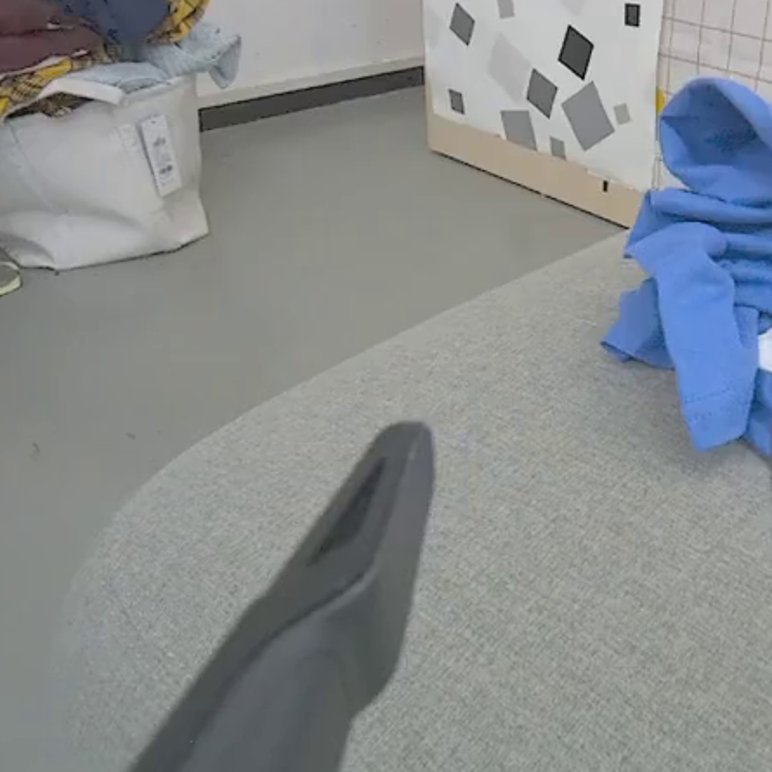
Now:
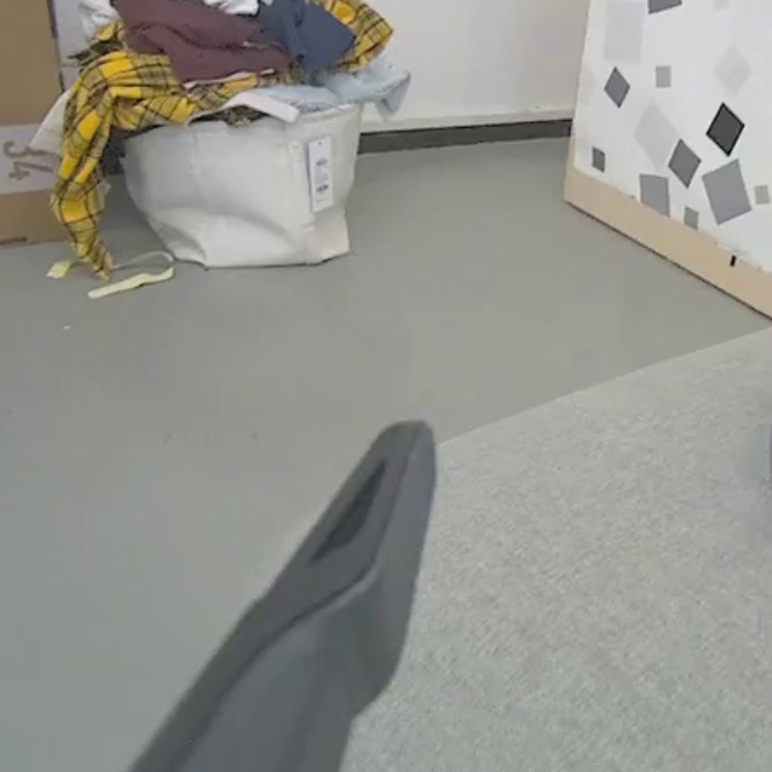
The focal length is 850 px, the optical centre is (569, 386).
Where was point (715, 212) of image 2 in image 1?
[579, 138]
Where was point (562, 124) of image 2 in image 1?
[416, 71]
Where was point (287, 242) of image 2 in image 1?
[138, 231]
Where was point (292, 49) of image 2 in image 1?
[102, 26]
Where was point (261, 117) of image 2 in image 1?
[82, 102]
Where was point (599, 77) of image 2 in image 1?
[442, 16]
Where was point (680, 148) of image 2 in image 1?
[535, 78]
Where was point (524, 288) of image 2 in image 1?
[398, 244]
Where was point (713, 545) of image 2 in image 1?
[550, 456]
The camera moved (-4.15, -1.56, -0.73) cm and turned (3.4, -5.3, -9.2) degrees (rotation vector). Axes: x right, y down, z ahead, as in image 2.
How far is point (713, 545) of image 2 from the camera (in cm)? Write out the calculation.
Match in image 1: (550, 456)
Lens distortion: small
With the camera's turn undone = (550, 456) rotated by (-3.4, 5.3, 9.2) degrees = (613, 509)
Shift in x = 613 - 713 = -100 px
Pixels from centre = 613 - 569 = 44 px
Depth = (focal length * move right - pixels from centre * move ahead) / shift = (850 * (-4.15) - 44 * (-0.73)) / (-100) = (-3527.5 - (-32.12)) / (-100) = -3495.38 / (-100) = 35.0 cm
